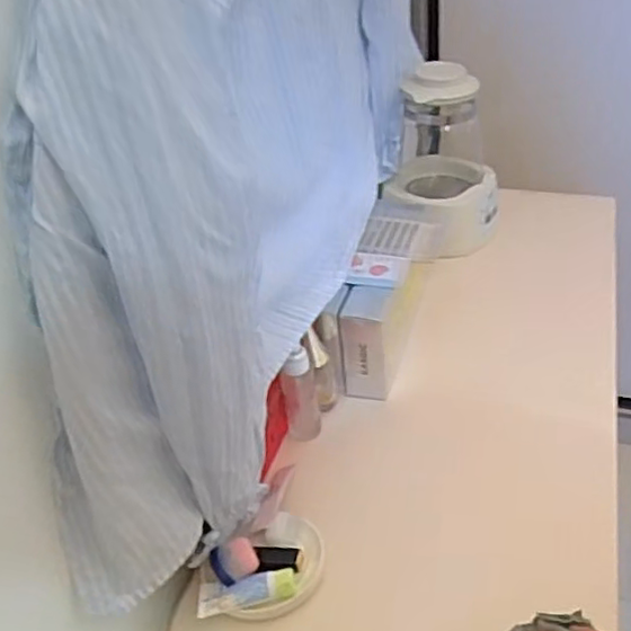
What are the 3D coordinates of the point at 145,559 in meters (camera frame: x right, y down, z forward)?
(-0.125, 0.191, 0.580)

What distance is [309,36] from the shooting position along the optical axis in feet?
2.500

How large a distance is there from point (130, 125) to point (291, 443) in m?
0.447

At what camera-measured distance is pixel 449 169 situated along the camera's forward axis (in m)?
1.196

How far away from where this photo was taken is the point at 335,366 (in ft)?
2.783

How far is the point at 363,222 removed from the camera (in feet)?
3.213

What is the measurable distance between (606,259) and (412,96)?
508 millimetres

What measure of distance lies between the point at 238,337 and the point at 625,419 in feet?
4.573

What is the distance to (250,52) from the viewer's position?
0.617 meters

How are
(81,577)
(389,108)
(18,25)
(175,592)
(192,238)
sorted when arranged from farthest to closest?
(389,108) > (175,592) > (81,577) > (192,238) > (18,25)

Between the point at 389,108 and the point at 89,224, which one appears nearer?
the point at 89,224

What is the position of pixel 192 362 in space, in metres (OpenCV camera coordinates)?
(-0.081, 0.035, 0.535)

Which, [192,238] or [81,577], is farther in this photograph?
[81,577]

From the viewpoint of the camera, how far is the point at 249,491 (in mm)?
651

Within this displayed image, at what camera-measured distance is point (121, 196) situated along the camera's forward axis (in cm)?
47.6

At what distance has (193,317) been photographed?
20.63 inches

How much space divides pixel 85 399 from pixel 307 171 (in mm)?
375

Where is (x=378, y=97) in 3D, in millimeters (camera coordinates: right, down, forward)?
(97, -304, 1026)

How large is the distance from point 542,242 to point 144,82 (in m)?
0.929

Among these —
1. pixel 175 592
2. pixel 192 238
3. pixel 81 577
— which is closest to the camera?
pixel 192 238

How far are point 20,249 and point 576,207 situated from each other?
1.028 metres

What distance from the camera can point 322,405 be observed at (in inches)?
33.73
